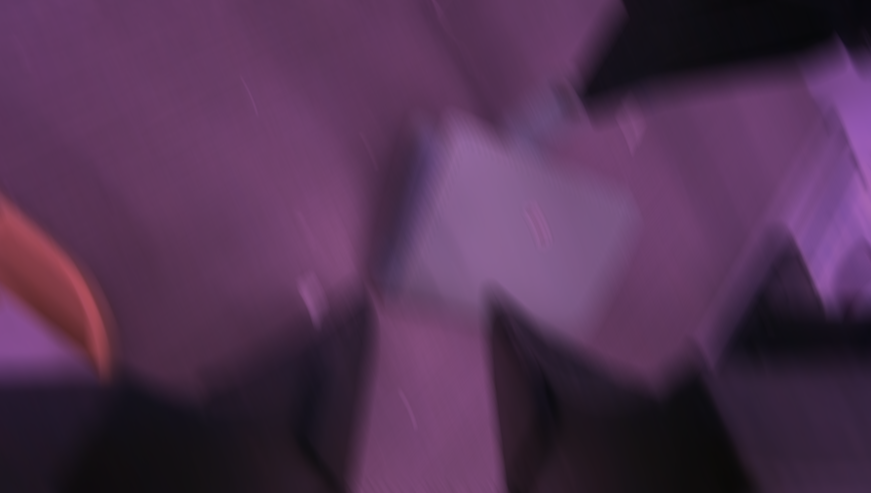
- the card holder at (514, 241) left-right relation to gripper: right
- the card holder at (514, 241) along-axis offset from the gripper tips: 4cm
